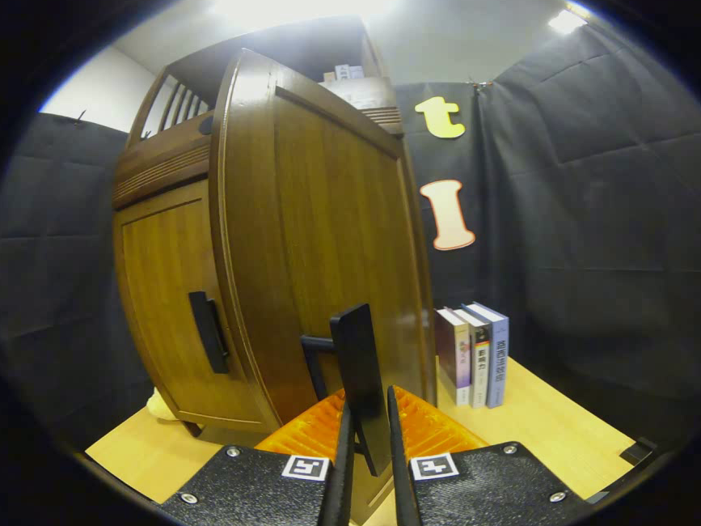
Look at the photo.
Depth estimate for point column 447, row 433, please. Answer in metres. 0.079 metres.
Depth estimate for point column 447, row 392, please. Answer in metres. 0.585 metres.
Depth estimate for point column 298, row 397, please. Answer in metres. 0.152 metres.
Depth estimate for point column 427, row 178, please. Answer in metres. 1.075 metres.
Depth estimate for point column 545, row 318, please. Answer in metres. 0.685 metres.
